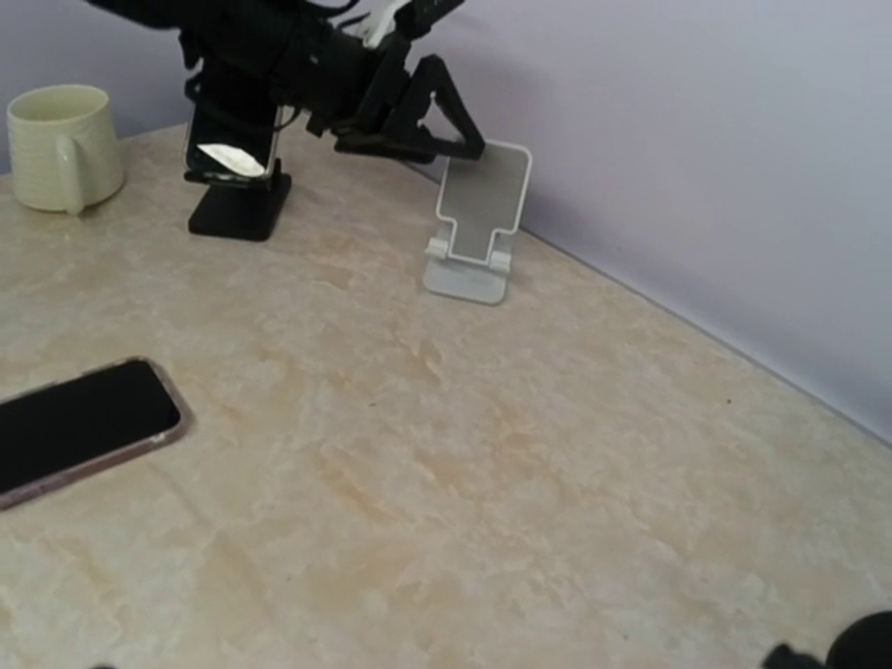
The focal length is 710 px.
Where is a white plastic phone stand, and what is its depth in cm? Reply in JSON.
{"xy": [481, 201], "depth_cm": 54.7}
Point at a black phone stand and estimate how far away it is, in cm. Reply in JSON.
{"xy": [243, 212], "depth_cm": 60.4}
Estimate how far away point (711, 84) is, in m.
0.52
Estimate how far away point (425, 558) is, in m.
0.37
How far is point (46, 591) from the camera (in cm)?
31.6
